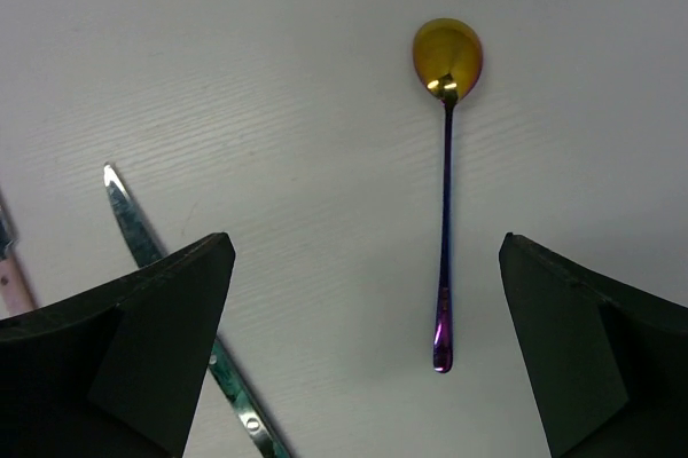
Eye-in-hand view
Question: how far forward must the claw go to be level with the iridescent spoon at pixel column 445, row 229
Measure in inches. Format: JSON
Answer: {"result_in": 2.7}

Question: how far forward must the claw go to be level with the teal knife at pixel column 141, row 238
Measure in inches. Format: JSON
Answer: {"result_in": 2.6}

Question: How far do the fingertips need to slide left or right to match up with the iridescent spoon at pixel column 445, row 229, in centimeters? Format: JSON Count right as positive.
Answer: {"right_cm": 4.7}

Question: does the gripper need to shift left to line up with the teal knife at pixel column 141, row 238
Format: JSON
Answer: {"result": true}

